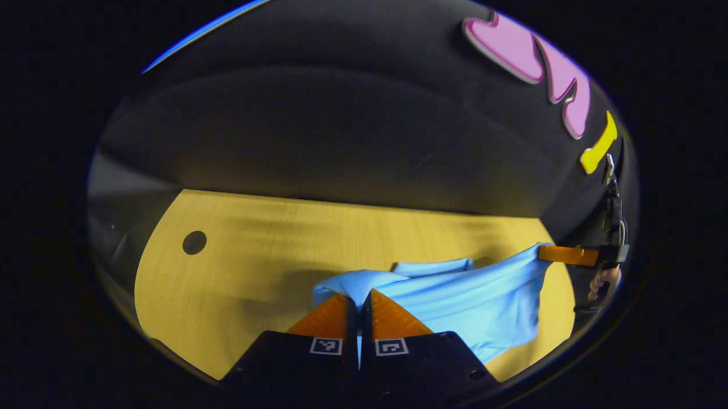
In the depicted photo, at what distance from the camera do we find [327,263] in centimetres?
26.6

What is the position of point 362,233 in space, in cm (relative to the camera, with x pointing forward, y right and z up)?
(31.3, -0.3, -5.7)

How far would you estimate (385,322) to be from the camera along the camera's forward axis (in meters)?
0.085

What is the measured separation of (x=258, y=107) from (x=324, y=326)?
0.208 m

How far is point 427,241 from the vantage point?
325 millimetres

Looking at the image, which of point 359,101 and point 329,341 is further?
point 359,101

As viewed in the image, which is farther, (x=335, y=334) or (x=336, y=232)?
(x=336, y=232)

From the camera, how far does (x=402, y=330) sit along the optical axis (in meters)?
0.075

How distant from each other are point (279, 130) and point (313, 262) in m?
0.214

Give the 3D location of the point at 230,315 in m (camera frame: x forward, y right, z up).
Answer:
(0.163, -0.192, -0.179)

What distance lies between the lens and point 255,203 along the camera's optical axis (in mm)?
299

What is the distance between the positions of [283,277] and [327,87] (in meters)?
0.273

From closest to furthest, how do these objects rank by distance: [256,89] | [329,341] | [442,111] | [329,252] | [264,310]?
[329,341] < [256,89] < [442,111] < [264,310] < [329,252]

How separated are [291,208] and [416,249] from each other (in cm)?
23.8

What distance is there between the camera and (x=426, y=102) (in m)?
0.142

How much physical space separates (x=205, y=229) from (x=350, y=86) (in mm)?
348

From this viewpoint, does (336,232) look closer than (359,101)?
No

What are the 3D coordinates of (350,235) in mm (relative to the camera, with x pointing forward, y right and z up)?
(308, -22, -60)

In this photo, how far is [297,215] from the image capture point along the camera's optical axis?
308 mm

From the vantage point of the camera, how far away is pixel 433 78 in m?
0.117

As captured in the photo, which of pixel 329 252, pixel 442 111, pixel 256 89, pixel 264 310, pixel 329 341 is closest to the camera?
pixel 329 341

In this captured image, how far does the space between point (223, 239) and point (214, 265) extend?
56 millimetres

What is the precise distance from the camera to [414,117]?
159mm
